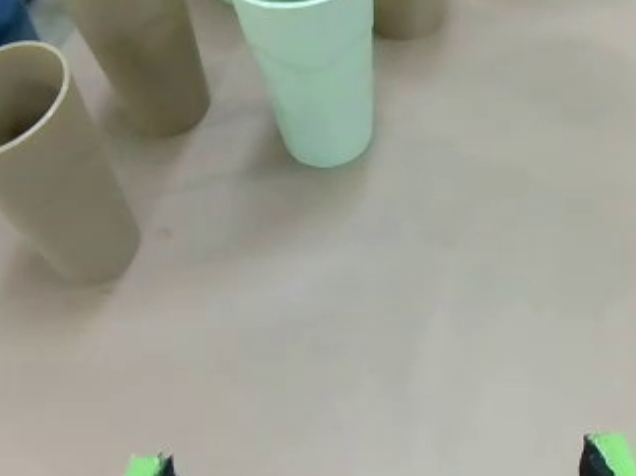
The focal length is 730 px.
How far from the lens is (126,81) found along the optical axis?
1.656 ft

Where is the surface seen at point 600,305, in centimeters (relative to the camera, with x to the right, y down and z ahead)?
(18.1, 4.3, 44.4)

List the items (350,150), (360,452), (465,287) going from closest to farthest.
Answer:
(360,452) < (465,287) < (350,150)

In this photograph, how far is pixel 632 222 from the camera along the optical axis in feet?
1.554

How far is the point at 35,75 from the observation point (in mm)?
414

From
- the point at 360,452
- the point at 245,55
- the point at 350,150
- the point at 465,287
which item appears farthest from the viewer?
the point at 245,55

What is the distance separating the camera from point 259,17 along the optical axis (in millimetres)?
399

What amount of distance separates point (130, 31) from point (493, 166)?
10.51 inches

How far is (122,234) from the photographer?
0.481 meters

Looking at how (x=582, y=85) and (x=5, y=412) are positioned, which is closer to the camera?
(x=5, y=412)

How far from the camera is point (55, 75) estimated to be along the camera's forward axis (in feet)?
1.334

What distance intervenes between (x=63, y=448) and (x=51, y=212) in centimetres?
15.0

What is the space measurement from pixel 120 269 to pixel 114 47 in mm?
152

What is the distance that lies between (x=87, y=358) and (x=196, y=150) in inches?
7.06

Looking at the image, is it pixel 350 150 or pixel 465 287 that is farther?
pixel 350 150

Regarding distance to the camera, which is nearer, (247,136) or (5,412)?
(5,412)

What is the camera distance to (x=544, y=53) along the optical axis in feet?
1.857

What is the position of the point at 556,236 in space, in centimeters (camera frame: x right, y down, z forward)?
(16.0, -0.1, 47.4)

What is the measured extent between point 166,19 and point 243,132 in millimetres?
116

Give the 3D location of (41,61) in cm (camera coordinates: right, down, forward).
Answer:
(-16.3, -10.5, 40.3)

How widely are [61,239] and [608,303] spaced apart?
0.349 metres

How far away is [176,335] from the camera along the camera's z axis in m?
0.467

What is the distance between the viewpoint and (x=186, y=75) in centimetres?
52.5
